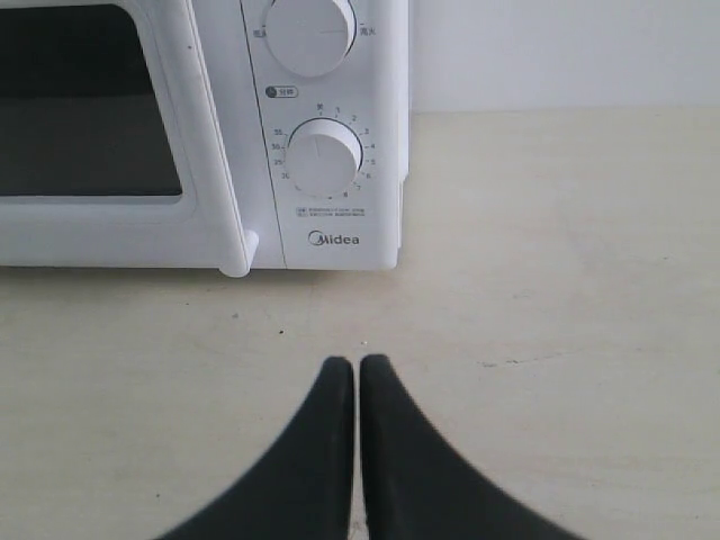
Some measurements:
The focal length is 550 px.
Between point 362,416 and point 197,386, the one closer to the camera is point 362,416.
The camera is separated from point 438,83 by 65.7 centimetres.
The picture puts point 609,303 at a depth of 38.7 centimetres.
Between point 197,386 and point 54,225, the distance is 16.1 centimetres.
In this image, the depth of point 407,303 is roughly 39.9 centimetres.
In the real scene, point 609,303 and point 407,303 are separated by 13.9 centimetres, point to point.
The 3D distance between point 604,44 and point 362,416 comes to 63.5 centimetres.
